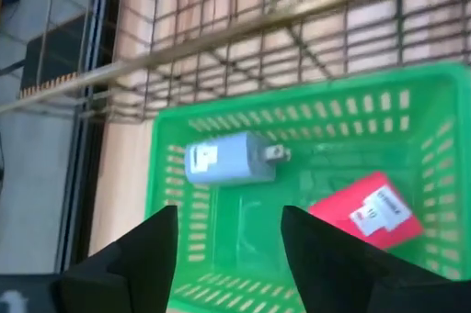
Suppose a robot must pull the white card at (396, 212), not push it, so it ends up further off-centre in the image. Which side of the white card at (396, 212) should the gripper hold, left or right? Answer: right
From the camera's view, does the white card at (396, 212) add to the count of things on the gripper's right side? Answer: yes
